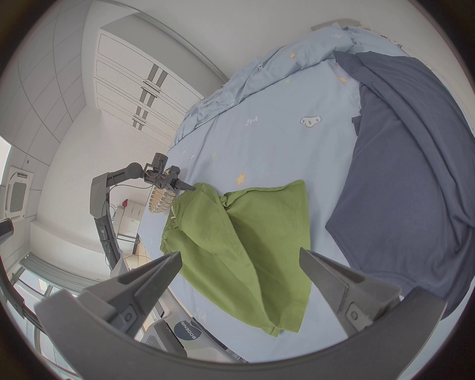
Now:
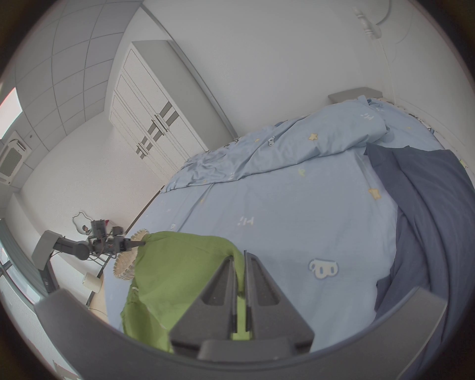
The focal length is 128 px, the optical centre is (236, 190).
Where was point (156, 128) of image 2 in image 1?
[147, 93]
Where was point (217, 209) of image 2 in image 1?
[227, 126]
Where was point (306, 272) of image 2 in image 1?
[299, 126]
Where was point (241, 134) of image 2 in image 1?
[233, 73]
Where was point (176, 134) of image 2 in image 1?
[168, 93]
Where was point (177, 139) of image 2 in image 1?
[170, 96]
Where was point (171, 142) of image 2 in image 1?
[166, 101]
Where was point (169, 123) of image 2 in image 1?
[159, 84]
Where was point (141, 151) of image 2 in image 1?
[138, 122]
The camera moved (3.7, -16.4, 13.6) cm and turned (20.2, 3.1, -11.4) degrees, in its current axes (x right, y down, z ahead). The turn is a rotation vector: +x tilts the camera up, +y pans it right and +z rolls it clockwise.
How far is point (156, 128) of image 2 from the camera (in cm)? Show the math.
Match in image 1: (147, 93)
Lens distortion: too large to triangulate
Estimated depth ~ 129.0 cm
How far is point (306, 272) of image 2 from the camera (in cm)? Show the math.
Match in image 1: (299, 126)
Lens distortion: too large to triangulate
Estimated depth ~ 18.6 cm
